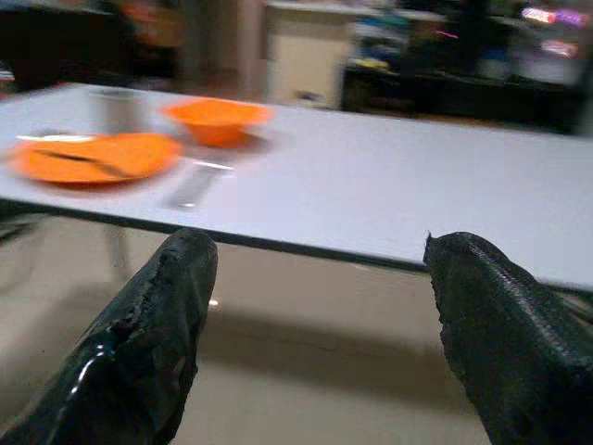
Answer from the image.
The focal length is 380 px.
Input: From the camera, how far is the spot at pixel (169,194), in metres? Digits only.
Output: 0.48
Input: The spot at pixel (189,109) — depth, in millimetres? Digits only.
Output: 694
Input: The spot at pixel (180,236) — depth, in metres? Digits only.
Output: 0.09
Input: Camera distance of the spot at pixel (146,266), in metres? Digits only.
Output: 0.08
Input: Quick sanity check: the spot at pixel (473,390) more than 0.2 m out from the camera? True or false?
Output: False.
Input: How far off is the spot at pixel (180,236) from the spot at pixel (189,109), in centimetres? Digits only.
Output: 66
